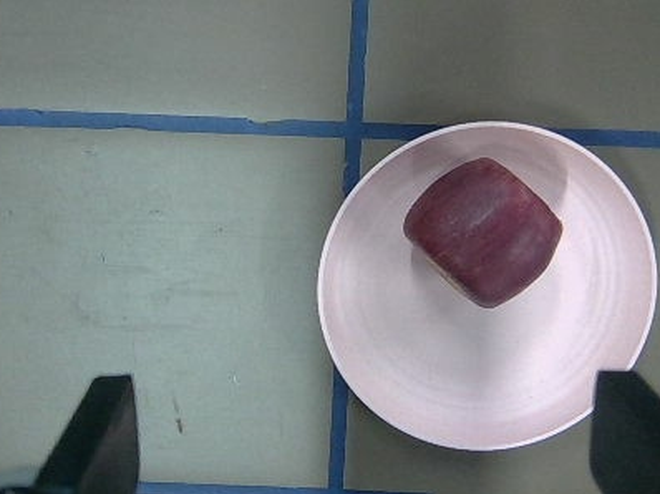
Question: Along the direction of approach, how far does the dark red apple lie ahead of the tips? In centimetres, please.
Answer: Around 24.5 centimetres.

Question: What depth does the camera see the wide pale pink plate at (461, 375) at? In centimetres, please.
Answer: Around 48.8 centimetres.

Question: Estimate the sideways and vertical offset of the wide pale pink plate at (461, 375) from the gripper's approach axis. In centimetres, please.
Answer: Right: 7.9 centimetres, then down: 13.3 centimetres.

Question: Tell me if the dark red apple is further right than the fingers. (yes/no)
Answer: Yes.

